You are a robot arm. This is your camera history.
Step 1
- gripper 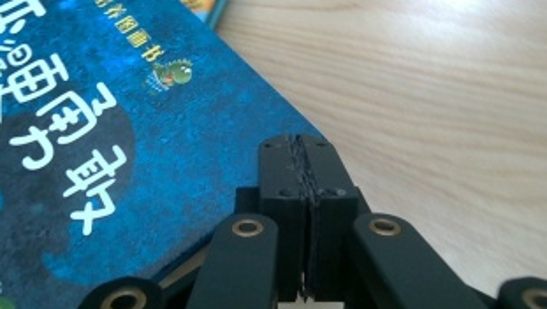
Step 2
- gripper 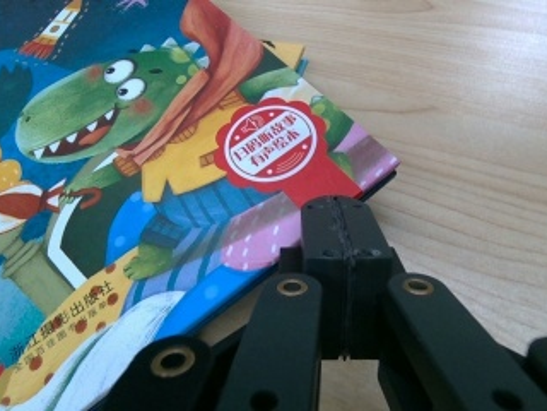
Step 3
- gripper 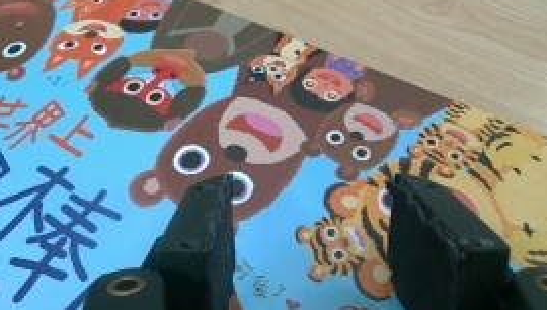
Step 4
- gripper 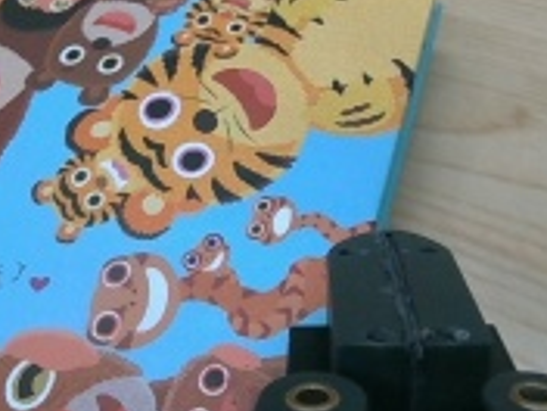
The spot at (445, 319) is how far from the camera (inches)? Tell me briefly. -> Maybe 3.0 inches.
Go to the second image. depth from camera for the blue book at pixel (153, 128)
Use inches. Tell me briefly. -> About 5.6 inches from the camera.
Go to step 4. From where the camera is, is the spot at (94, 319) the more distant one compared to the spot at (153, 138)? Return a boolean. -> False
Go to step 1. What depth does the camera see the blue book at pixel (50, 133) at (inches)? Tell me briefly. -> Close to 4.0 inches.
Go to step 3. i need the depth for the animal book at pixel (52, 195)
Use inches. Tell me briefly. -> Looks like 5.4 inches.
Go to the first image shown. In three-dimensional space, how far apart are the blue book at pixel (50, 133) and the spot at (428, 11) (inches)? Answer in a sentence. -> They're about 6.3 inches apart.
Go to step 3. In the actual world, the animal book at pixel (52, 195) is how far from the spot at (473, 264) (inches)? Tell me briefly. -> Roughly 4.9 inches in a straight line.
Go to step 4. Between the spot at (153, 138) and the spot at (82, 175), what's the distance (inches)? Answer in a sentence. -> My estimate is 0.6 inches.
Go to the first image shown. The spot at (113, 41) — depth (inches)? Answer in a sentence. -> I'd say 5.0 inches.
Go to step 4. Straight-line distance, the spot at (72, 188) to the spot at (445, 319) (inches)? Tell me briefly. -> approx 3.4 inches
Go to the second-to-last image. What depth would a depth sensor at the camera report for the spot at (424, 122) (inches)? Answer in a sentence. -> That's 5.5 inches.
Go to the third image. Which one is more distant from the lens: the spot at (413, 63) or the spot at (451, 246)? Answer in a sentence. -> That's the spot at (413, 63).
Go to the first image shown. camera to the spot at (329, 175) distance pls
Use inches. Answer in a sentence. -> I'd say 3.2 inches.
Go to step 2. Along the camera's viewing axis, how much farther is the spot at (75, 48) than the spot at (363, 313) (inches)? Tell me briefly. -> 4.3 inches more distance.
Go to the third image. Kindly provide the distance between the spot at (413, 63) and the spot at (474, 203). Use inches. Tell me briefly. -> Just about 3.2 inches.
